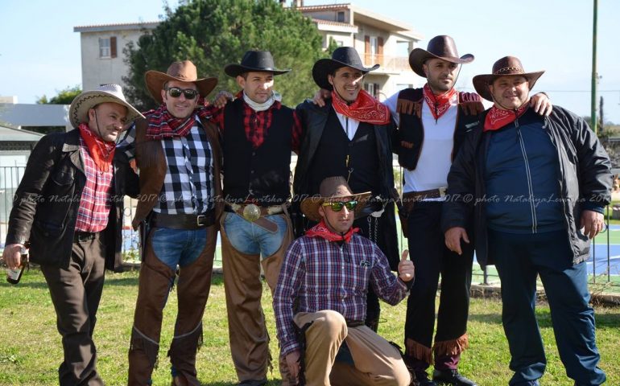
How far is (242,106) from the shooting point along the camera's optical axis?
4.88 m

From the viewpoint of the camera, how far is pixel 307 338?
4051mm

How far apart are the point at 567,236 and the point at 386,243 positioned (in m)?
1.17

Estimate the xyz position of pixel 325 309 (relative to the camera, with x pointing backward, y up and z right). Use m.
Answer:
(-4.21, -0.67, 0.09)

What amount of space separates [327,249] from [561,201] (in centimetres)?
140

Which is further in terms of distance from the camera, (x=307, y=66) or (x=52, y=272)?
(x=307, y=66)

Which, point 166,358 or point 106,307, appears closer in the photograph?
point 166,358

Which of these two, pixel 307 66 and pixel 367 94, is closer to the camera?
pixel 367 94

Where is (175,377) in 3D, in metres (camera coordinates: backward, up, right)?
(-4.76, -1.20, -0.87)

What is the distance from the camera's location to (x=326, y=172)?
4.81m

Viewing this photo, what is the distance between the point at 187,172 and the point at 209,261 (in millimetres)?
607

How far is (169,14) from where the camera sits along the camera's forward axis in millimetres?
30062

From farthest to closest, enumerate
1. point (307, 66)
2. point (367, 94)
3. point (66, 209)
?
point (307, 66)
point (367, 94)
point (66, 209)

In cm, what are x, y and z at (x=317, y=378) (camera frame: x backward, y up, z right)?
(-401, -102, 4)

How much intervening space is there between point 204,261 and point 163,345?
1.53 meters

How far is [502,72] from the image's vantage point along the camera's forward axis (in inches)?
175

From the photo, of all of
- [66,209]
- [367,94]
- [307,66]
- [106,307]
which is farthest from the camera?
[307,66]

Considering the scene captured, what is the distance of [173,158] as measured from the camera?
4617 millimetres

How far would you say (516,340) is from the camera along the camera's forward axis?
4445mm

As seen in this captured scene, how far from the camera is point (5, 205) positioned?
11594 millimetres

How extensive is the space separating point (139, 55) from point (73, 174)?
26597mm

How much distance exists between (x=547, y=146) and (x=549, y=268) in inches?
28.7

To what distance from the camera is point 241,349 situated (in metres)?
4.81
